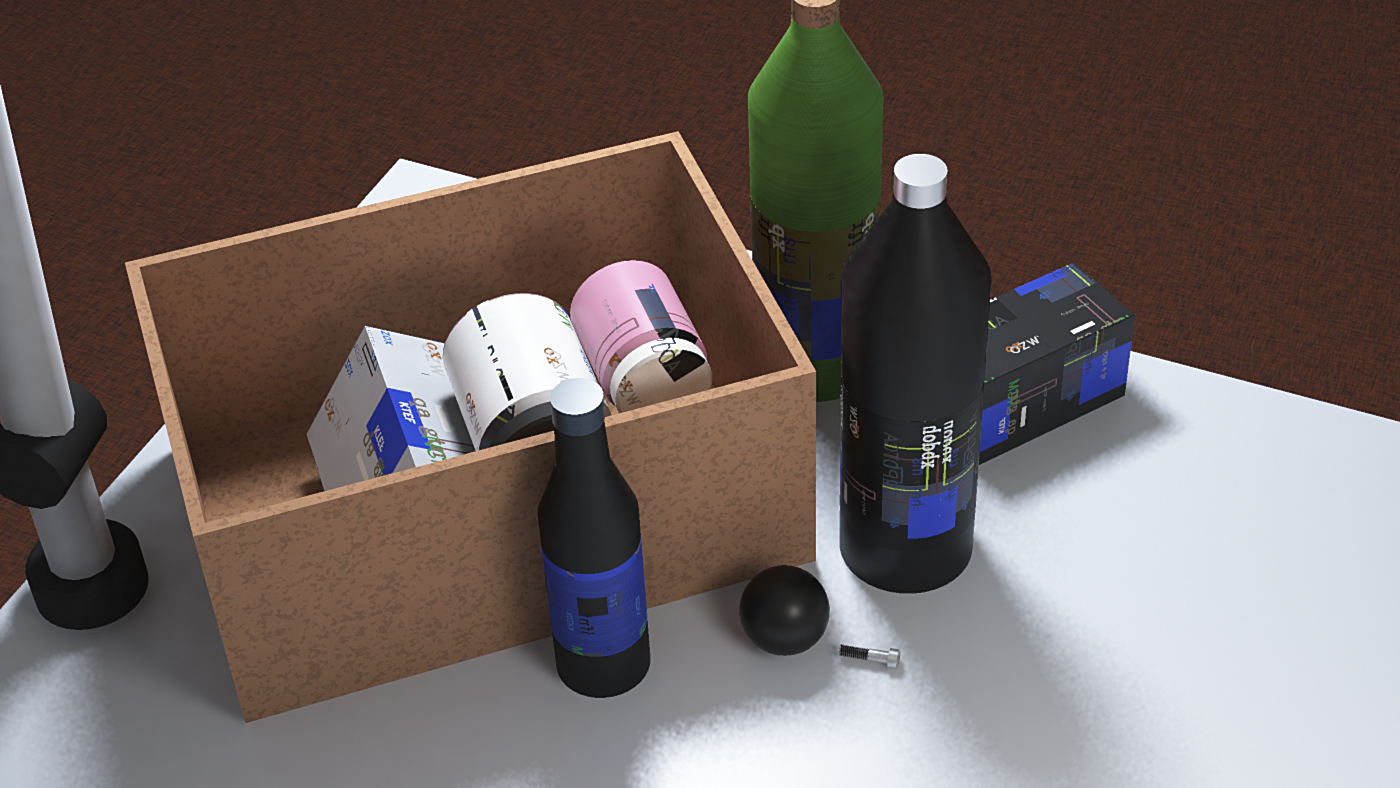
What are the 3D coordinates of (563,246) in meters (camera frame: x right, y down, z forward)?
(-0.095, -0.103, 1.562)

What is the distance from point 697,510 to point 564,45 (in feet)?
5.929

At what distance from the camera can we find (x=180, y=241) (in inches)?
111.43

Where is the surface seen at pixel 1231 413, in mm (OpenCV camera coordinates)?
(370, 14, 1562)

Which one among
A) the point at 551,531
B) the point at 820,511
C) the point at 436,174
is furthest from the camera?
the point at 436,174

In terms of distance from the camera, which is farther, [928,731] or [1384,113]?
[1384,113]

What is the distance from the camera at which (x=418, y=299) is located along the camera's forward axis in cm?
154.9

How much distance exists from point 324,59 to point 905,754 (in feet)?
6.521

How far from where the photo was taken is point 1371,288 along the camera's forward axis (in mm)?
2684

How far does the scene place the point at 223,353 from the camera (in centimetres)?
152.3

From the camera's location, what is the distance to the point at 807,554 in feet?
4.819

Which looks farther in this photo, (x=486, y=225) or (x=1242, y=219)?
(x=1242, y=219)

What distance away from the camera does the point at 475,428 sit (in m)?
1.389

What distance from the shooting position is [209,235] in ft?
9.308

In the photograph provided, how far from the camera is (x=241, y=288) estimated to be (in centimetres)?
149.3

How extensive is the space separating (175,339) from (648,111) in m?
1.557

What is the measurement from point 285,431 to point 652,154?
1.064ft

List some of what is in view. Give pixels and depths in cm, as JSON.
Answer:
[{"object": "bottle", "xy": [813, 176], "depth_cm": 144.8}]
